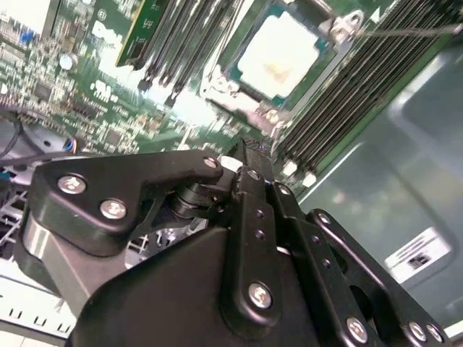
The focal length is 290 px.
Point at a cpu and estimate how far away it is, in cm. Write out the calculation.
Position in the image: (278, 54)
Opposite edges: (252, 38), (304, 75)
Size in the image = sqrt((304 - 252)**2 + (75 - 38)**2) = 64 px
Real size ~ 4.3 cm
Distance from the camera = focal length * real size / size in the image = 290 * 4.3 / 64 = 19.5 cm
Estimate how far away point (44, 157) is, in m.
0.22
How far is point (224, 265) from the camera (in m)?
0.07
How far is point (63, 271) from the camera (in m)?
0.06
